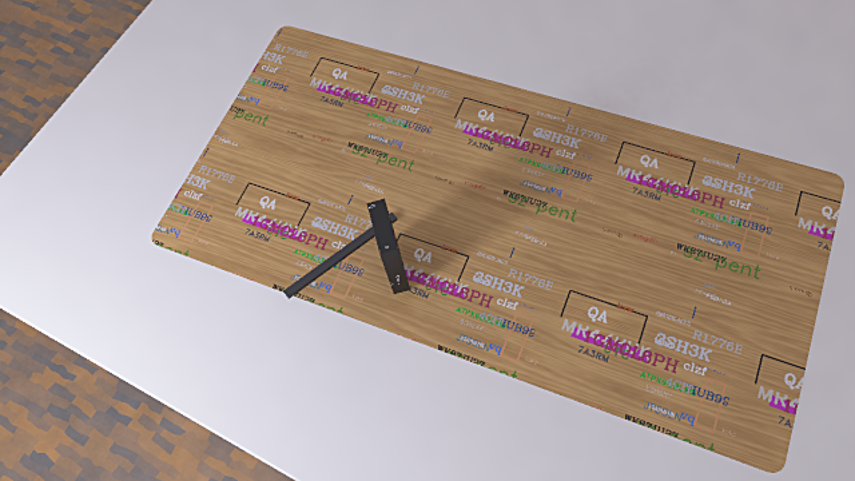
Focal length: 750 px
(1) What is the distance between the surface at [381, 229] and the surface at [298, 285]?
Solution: approximately 13.6 cm
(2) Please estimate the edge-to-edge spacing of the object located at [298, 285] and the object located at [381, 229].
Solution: approximately 1.5 cm
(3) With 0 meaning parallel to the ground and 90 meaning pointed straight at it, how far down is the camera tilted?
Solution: approximately 63 deg
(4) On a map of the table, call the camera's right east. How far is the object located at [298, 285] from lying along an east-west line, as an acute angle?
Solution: approximately 38 deg
